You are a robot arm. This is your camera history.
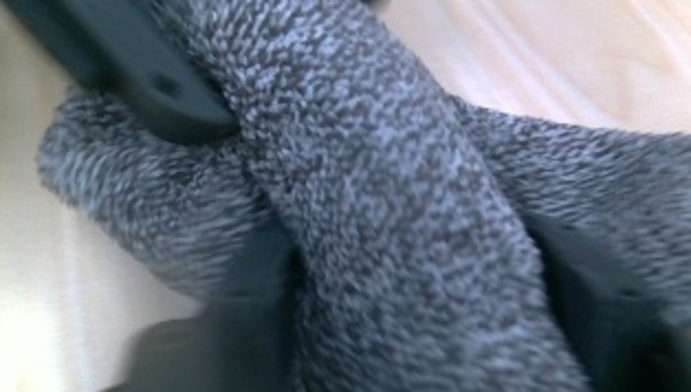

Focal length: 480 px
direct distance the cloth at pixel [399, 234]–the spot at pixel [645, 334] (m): 0.036
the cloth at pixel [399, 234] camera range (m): 0.069
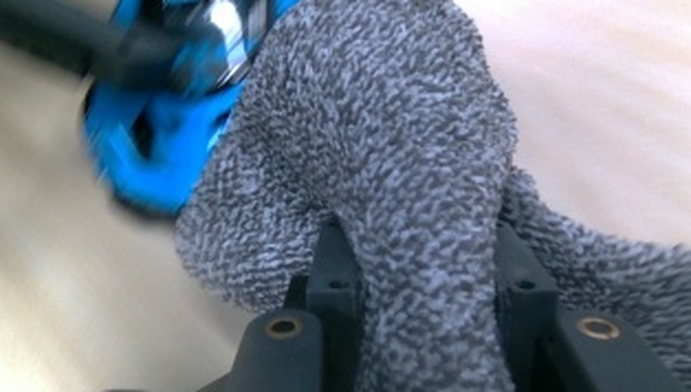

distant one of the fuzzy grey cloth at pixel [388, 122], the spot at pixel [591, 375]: fuzzy grey cloth at pixel [388, 122]
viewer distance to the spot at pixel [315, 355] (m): 0.061
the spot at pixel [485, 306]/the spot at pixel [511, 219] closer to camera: spot at pixel [485, 306]
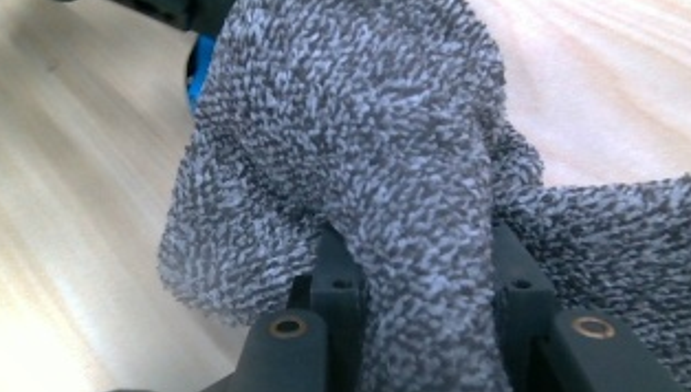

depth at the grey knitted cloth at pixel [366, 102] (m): 0.080
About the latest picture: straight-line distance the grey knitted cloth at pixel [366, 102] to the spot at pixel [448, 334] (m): 0.039
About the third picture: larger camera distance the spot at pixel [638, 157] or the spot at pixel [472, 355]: spot at pixel [638, 157]
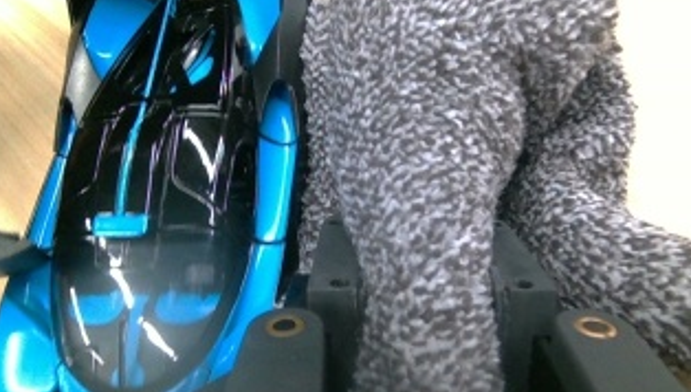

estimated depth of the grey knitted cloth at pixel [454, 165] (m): 0.066
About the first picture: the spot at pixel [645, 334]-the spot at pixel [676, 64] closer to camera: spot at pixel [645, 334]
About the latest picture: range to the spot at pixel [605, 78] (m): 0.096
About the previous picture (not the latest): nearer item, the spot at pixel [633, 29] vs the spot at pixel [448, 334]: spot at pixel [448, 334]
